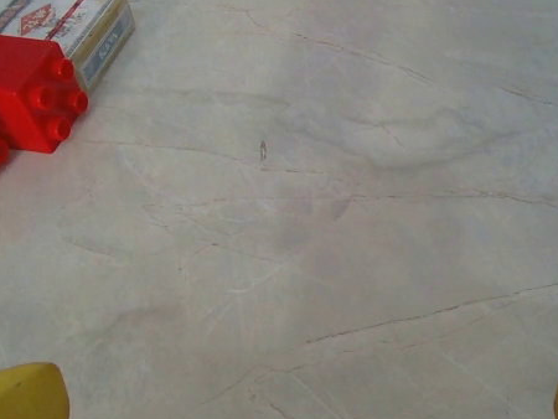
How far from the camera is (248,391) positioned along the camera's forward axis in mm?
141

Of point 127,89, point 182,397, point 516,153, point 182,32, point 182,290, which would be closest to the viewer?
point 182,397

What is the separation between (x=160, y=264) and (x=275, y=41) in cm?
13.2

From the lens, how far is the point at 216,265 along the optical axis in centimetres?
16.6

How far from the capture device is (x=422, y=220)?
174mm

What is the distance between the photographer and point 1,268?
0.169 m

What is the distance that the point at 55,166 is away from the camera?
0.645 ft

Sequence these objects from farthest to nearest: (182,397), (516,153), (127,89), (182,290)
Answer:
1. (127,89)
2. (516,153)
3. (182,290)
4. (182,397)

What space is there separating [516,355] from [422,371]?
3.0cm

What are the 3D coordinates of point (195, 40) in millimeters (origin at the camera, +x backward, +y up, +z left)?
(-245, 85, 42)

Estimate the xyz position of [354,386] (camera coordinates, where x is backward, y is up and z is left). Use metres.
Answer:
(-0.140, -0.051, -0.022)

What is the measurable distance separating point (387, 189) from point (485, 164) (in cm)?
4.2

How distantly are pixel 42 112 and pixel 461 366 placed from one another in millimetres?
174

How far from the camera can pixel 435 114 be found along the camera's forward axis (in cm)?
20.6

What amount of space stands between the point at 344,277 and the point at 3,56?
5.96 inches

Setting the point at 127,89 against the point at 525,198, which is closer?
the point at 525,198

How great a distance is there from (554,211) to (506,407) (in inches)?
3.06

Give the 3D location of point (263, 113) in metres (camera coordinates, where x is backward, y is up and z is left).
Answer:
(-0.211, 0.041, 0.006)

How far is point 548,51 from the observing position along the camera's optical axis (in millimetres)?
230

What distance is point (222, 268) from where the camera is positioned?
166mm

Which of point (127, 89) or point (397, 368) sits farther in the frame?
point (127, 89)

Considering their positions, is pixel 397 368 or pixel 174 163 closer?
pixel 397 368

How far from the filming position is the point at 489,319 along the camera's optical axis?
15.0cm
